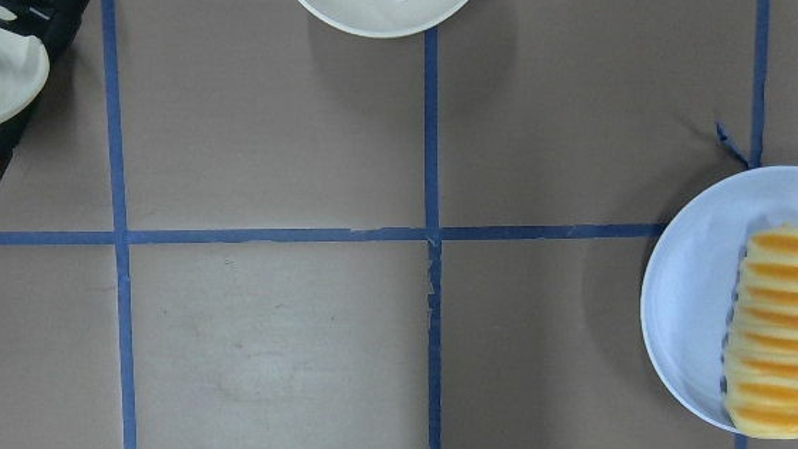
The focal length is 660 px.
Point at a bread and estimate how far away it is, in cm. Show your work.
Position in the image: (774, 331)
Opposite edges: (769, 230), (769, 438)
Size in pixels = 438 − 230 = 208 px
Actual size ≈ 14.9 cm
Distance from the camera = focal length × actual size / size in pixels = 660 × 14.9 / 208 = 47.3 cm
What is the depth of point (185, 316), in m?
0.510
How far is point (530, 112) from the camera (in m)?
0.491
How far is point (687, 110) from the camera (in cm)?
49.0
